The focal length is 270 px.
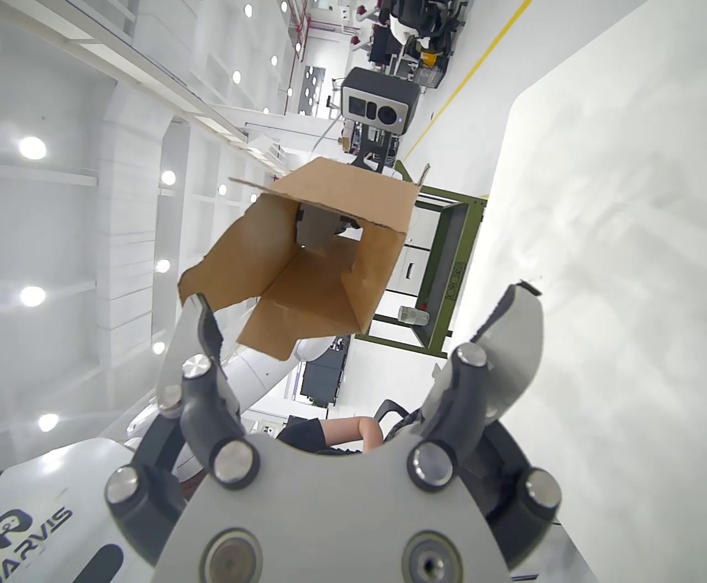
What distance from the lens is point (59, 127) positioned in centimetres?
284.3

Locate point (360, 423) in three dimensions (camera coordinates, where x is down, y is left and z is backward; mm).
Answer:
(450, -55, -832)

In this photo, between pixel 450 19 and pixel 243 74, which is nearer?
pixel 450 19

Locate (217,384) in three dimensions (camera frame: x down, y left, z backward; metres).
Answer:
(0.030, 0.036, -0.076)

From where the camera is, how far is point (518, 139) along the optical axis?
1.556 feet

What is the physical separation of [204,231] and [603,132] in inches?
226.73

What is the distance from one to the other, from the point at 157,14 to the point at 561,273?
208.85 inches

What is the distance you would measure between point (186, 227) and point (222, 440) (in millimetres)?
5509

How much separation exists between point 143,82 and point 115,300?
9.913 feet

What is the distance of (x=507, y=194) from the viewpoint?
1.616ft

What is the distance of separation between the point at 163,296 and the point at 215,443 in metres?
5.307

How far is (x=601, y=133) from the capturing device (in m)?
0.296

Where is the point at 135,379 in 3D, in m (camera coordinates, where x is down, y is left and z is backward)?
(1.557, 3.330, -4.151)

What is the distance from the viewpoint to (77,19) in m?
2.217

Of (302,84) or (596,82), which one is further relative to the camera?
(302,84)

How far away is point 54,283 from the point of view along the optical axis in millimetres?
3099

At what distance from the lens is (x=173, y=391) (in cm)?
7.5

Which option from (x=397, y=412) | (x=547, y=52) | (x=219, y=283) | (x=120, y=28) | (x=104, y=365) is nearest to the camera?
(x=219, y=283)

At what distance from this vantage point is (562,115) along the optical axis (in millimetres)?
366

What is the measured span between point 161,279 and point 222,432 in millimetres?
5191

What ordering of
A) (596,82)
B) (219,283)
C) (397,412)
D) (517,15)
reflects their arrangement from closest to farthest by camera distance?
(219,283) → (596,82) → (397,412) → (517,15)

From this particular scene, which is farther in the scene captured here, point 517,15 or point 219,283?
point 517,15

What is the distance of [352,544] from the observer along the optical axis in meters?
0.046
